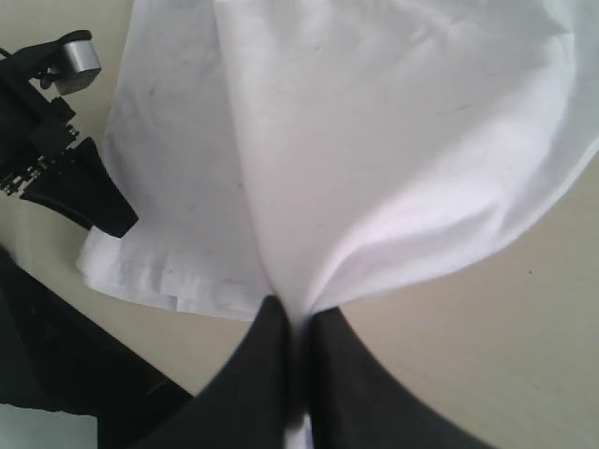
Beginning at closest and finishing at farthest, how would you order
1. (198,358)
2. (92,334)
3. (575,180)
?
(575,180), (198,358), (92,334)

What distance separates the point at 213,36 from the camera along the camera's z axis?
0.391 metres

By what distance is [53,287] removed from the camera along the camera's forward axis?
1.363 ft

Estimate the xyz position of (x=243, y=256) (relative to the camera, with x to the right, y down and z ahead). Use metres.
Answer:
(-0.040, 0.039, 0.345)

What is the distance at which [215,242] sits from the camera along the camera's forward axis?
35.6 centimetres

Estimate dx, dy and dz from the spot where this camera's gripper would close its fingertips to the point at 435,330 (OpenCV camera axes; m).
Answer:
(0.084, 0.044, 0.168)

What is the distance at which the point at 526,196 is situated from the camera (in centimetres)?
28.0

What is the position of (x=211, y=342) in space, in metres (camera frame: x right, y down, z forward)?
(-0.064, 0.103, 0.346)

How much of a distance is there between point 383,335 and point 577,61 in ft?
0.669

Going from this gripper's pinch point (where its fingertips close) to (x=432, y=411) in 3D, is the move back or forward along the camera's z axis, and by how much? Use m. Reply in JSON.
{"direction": "back", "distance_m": 0.051}

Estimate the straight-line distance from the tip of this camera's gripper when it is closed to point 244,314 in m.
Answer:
0.226

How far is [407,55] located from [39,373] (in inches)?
16.68

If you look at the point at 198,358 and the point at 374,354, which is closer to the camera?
the point at 374,354

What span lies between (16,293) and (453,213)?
0.389m

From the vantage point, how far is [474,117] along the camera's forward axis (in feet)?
0.926

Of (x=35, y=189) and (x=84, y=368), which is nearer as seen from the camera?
(x=35, y=189)

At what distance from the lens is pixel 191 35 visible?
1.327 ft

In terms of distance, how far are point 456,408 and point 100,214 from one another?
0.250 m

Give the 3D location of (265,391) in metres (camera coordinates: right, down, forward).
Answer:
(-0.005, 0.030, 0.075)

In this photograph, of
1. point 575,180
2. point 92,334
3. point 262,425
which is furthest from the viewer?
point 92,334

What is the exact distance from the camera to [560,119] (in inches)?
10.88

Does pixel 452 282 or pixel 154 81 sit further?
pixel 154 81

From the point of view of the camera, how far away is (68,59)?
277 mm

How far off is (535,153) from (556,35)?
73mm

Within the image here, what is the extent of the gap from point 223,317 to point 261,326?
259 millimetres

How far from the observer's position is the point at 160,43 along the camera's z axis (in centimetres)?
41.7

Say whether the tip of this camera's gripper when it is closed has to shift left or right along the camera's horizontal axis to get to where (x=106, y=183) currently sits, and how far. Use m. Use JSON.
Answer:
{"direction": "left", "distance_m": 0.126}
